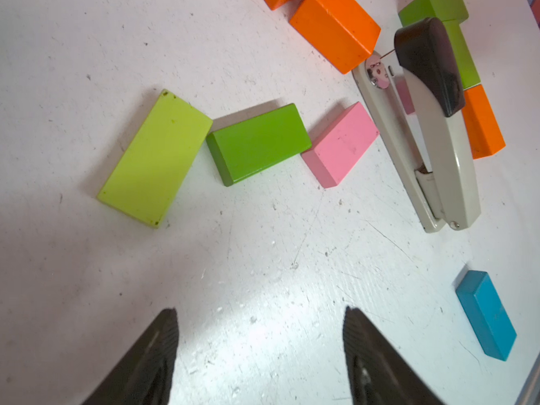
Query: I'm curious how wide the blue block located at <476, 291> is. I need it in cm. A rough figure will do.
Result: It measures about 3 cm.
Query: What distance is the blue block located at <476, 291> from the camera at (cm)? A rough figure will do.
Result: I'd say 22 cm.
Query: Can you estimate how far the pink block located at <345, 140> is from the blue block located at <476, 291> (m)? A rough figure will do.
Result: About 0.16 m.
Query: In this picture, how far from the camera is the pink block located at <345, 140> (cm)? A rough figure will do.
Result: Around 19 cm.
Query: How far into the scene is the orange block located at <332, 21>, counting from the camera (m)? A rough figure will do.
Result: Around 0.19 m.
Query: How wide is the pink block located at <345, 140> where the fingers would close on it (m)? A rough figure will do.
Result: Close to 0.03 m.
